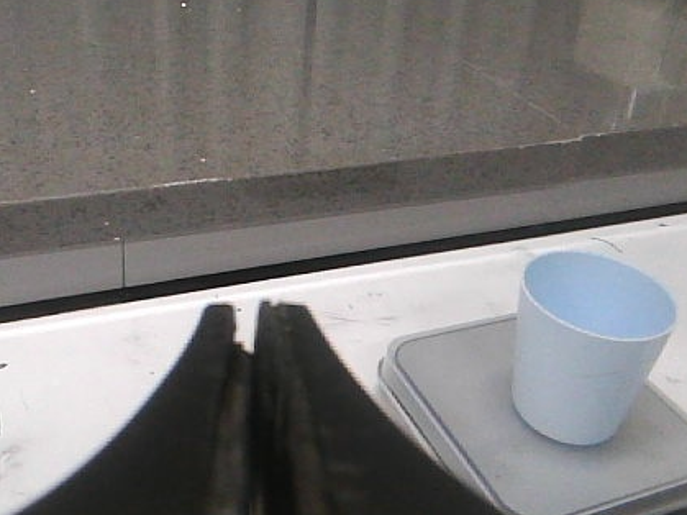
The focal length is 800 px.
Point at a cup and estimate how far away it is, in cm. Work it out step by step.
Location: (622, 312)
Edges: (535, 426), (618, 261)
Span in the image = √((618 − 535)² + (426 − 261)²) = 185 px
Actual span ≈ 10.1 cm
Distance from the camera = focal length × actual span ÷ span in the image = 800 × 10.1 ÷ 185 = 43.7 cm
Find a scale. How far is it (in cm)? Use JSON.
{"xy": [643, 502], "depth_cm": 41.1}
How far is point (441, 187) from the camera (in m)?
0.63
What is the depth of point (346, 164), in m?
0.60
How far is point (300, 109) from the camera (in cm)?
68.7
